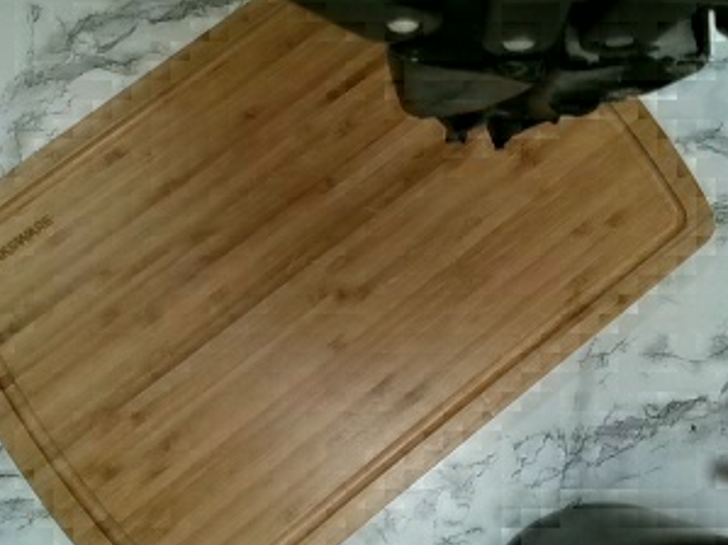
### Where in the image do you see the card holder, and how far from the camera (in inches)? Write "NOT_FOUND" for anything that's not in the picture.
NOT_FOUND

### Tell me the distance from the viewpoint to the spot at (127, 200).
Its depth is about 17.8 inches.

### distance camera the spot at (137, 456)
It's roughly 16.7 inches from the lens.

